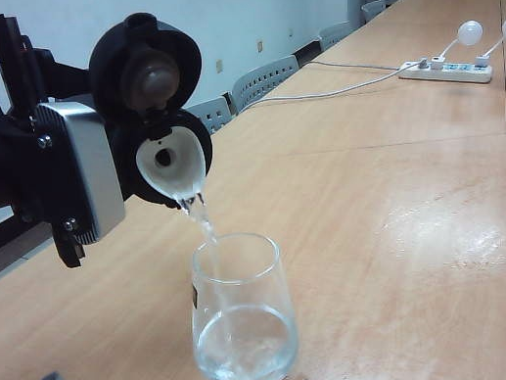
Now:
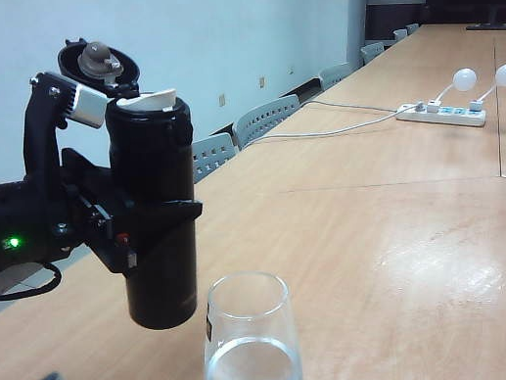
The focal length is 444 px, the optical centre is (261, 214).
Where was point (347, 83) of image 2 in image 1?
[348, 43]
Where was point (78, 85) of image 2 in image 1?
moved
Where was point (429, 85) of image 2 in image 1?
[432, 42]
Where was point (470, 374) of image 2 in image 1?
[476, 336]
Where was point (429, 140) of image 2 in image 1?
[433, 98]
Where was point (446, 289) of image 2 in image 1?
[451, 250]
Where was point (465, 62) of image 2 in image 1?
[470, 15]
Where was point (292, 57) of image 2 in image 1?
[290, 18]
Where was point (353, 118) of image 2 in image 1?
[354, 77]
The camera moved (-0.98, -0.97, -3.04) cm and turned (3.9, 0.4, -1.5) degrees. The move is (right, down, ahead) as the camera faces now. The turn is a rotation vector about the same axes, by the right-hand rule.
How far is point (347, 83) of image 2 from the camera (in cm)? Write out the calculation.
Match in image 1: (348, 43)
Lens distortion: small
With the camera's turn undone = (348, 43) rotated by (-3.9, -0.4, 1.5) degrees = (347, 79)
Shift in y = 79 − 83 = -4 px, too small to triangulate
Estimated depth ≈ 220.5 cm
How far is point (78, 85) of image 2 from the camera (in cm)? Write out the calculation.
Match in image 1: it moved, so can't triangulate
Estimated depth ≈ 30.5 cm
